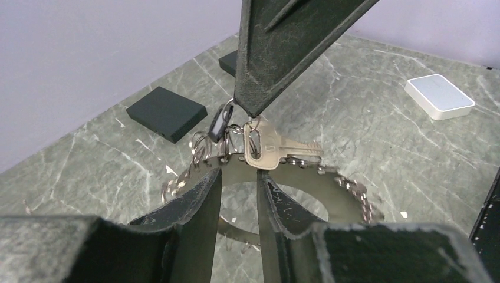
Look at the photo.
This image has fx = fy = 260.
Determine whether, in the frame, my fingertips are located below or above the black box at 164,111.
below
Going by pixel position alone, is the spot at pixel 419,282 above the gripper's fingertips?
no
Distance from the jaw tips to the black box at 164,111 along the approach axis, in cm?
31.2 cm
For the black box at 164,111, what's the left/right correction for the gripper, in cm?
17.9 cm left
